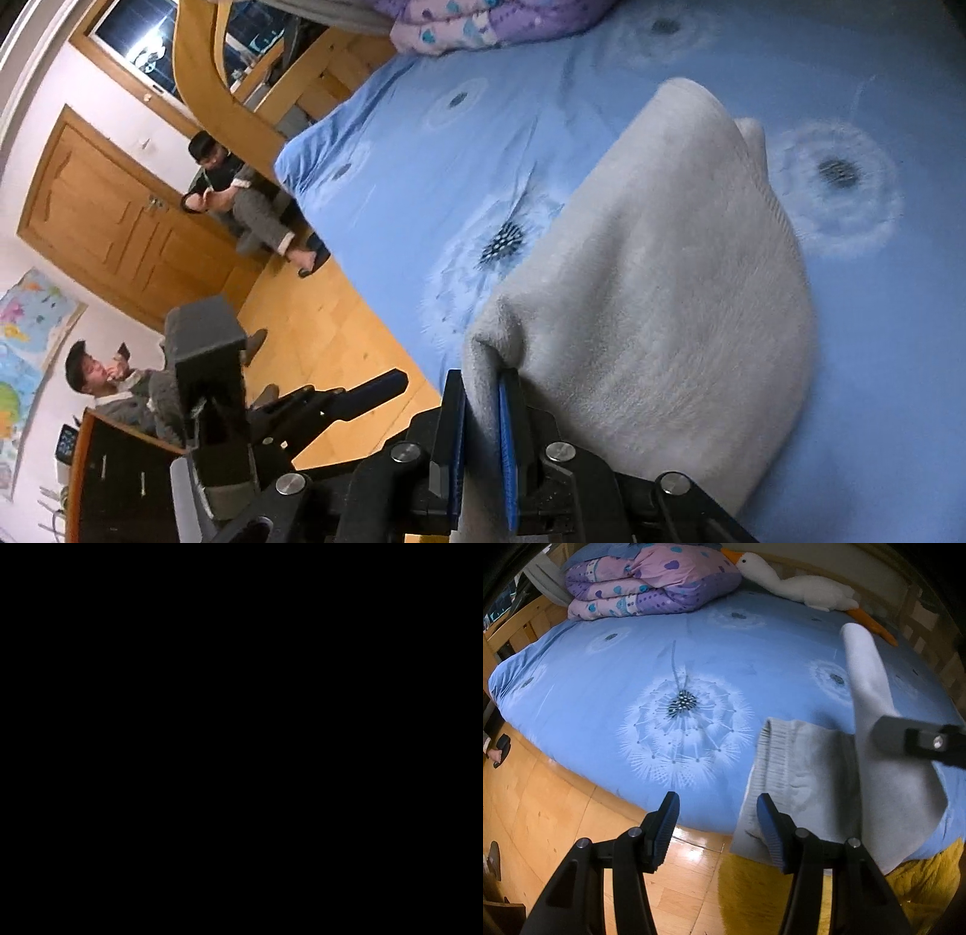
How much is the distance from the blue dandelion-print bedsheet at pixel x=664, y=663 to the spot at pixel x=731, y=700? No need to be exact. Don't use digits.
Fifteen centimetres.
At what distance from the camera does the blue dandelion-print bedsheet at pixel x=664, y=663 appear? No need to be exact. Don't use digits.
Thirty centimetres.
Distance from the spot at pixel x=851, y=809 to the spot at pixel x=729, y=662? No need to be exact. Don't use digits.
Twenty-nine centimetres.
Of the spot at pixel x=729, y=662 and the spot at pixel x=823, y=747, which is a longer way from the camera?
The spot at pixel x=729, y=662.
